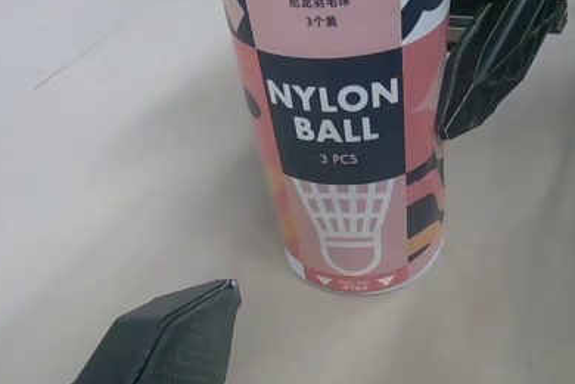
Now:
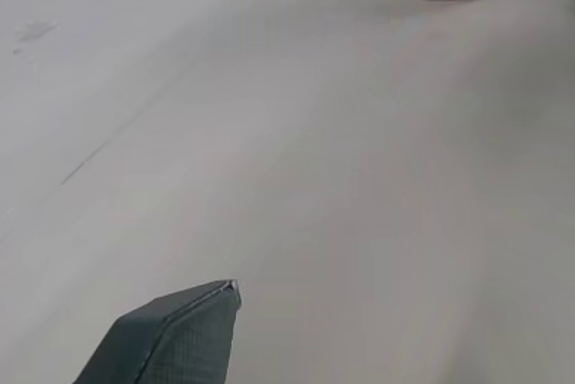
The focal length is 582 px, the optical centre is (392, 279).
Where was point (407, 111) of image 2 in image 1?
hidden
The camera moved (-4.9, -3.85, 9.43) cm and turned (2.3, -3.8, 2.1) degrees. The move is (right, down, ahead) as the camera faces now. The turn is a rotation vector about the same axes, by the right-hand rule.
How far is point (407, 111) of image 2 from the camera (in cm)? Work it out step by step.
Match in image 1: hidden, so can't triangulate
Estimated depth ≈ 26.2 cm
